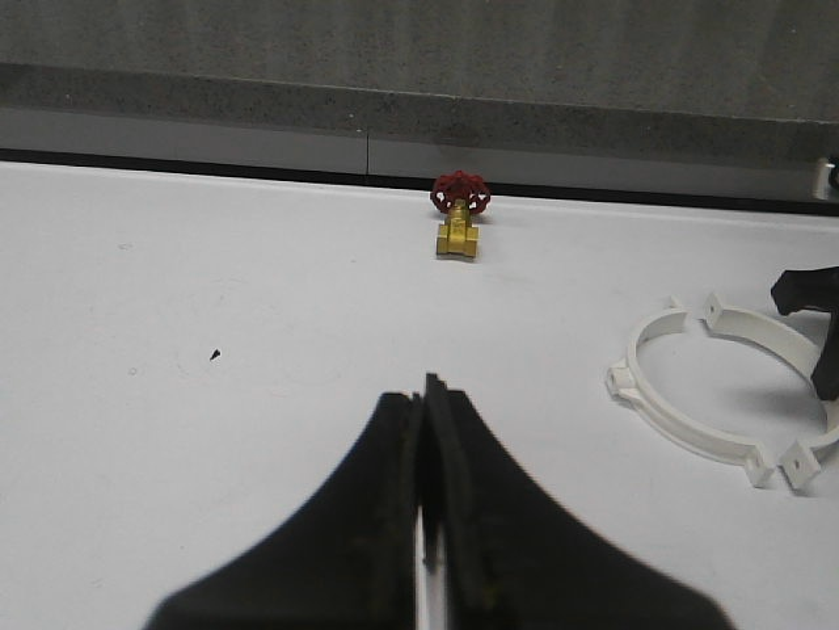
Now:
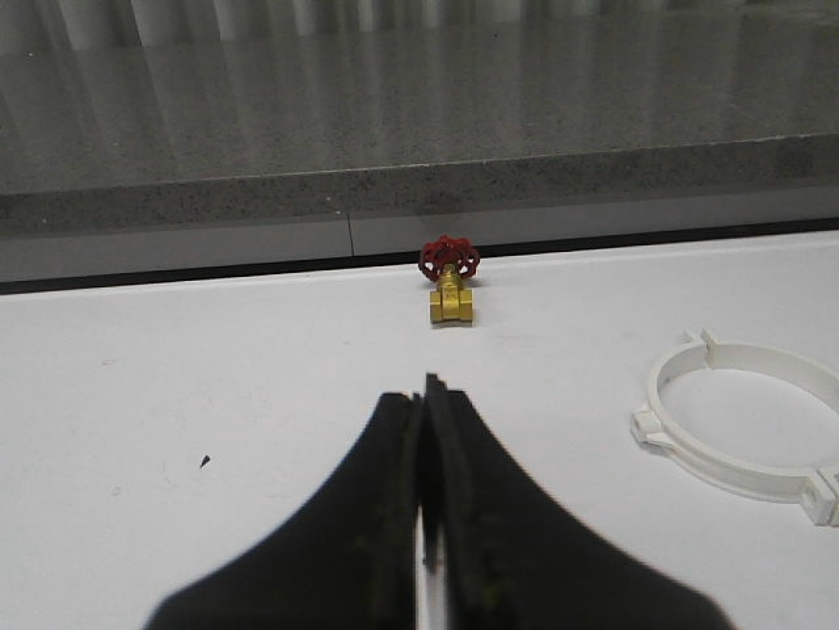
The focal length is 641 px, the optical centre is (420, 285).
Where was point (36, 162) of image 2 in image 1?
[60, 32]
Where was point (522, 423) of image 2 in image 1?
[509, 361]
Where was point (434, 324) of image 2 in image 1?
[438, 256]
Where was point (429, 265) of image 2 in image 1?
[440, 196]
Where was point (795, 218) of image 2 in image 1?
[796, 199]
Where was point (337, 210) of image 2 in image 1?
[358, 128]
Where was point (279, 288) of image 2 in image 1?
[293, 196]
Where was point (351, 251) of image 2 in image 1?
[367, 169]
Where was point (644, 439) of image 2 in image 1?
[616, 392]
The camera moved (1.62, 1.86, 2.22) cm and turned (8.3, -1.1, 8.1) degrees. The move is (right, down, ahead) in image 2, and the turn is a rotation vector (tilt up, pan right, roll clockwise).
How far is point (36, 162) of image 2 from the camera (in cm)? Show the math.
In image 1: (60, 32)
Lens distortion: small
Corrected for the turn = (60, 32) rotated by (-8.3, 1.1, -8.1) degrees = (66, 185)
Disparity in x = 66 - 36 = 30 px
Pixels from centre = 66 - 420 = -354 px
Depth = (focal length * move right - pixels from centre * move ahead) / disparity = (641 * 1.62 - (-354) * 2.22) / 30 = (1038.42 - (-785.88)) / 30 = 1824.3 / 30 = 60.8 cm
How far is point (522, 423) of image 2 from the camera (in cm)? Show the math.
In image 1: (509, 361)
Lens distortion: small
Corrected for the turn = (509, 361) rotated by (-8.3, 1.1, -8.1) degrees = (541, 443)
Disparity in y = 443 - 423 = 20 px
Pixels from centre = 443 - 285 = 158 px
Depth = (focal length * move down - pixels from centre * move ahead) / disparity = (641 * 1.86 - 158 * 2.22) / 20 = (1192.26 - 350.76) / 20 = 841.5 / 20 = 42.1 cm
